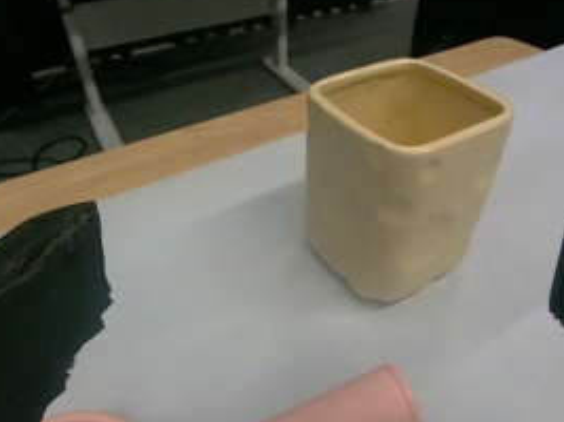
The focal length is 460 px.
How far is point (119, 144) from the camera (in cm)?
147.2
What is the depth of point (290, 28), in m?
2.285
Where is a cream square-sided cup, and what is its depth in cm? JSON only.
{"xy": [406, 176], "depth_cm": 20.3}
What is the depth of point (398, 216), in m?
0.217
